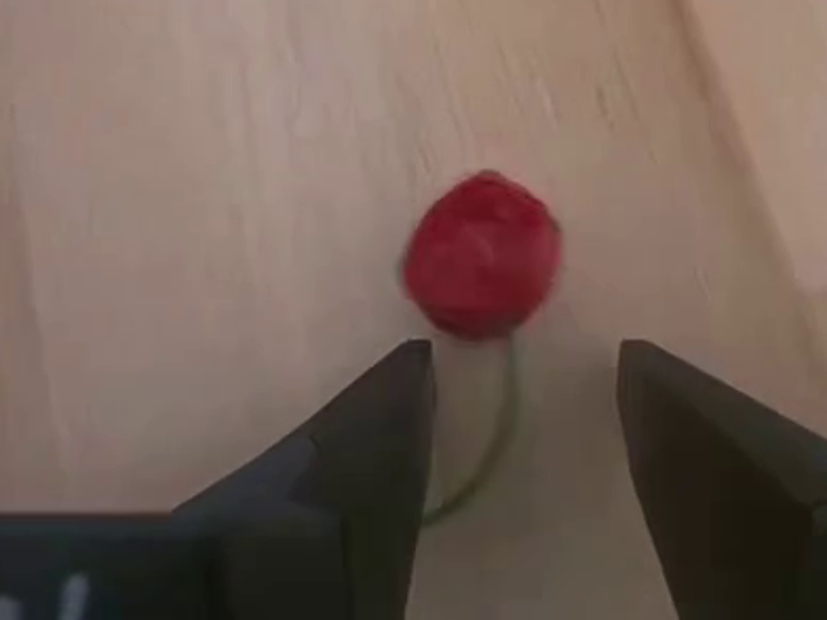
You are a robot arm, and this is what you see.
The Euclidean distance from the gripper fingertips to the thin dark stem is 13 mm.
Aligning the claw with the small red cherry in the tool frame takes 8 mm to the left and 19 mm up.
